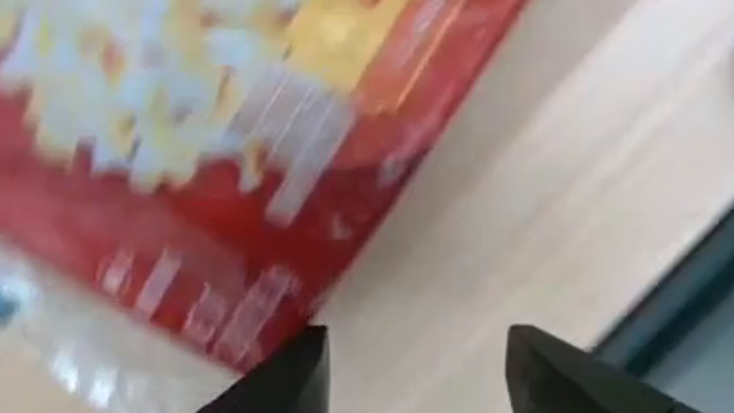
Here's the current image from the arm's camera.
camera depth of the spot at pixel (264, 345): 5 in.
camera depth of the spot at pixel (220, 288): 4 in.
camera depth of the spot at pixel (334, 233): 4 in.
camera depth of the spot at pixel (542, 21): 5 in.
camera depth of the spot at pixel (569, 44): 5 in.
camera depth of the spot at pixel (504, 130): 5 in.
